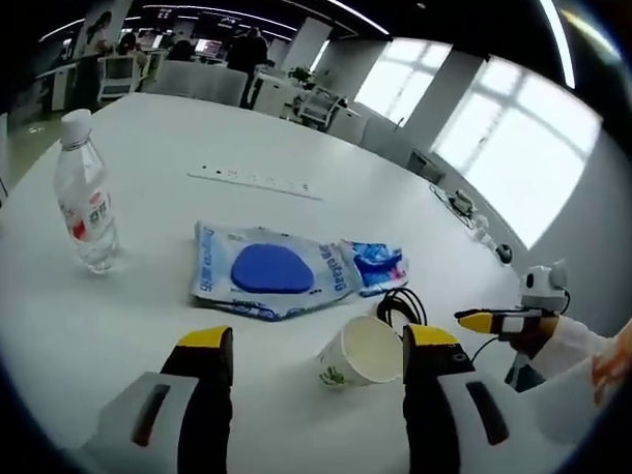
- What depth does the camera see the blue disc near (265, 271) at?
- 267 mm
- Which sits in front relative to the camera, the point at (394, 191) or the blue patterned packet near (376, 266)?
- The blue patterned packet near (376, 266)
- Can you tell how far the point at (375, 245) is from the camera?
- 434 mm
- Would you say the point at (378, 130) sits under 2000 mm away from the camera?
- Yes
- Checking: how far is the blue disc near (265, 271) from the white table near (187, 142)?
- 390 mm
- Give me the range from the camera to the white paper cup near (360, 351).
- 205 mm
- From where the camera is, is the long power strip near (252, 181) the more distant one compared to the point at (403, 82)?
- No
